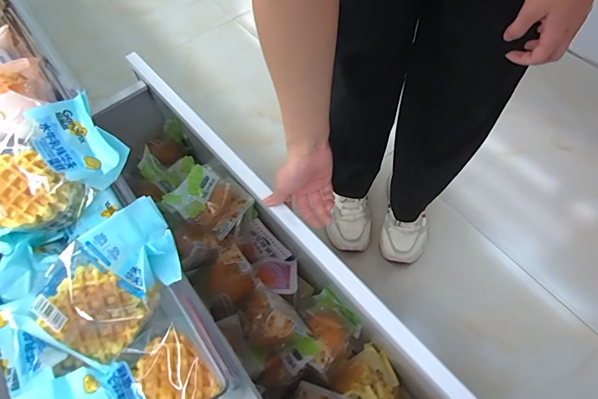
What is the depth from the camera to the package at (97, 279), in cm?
34.1
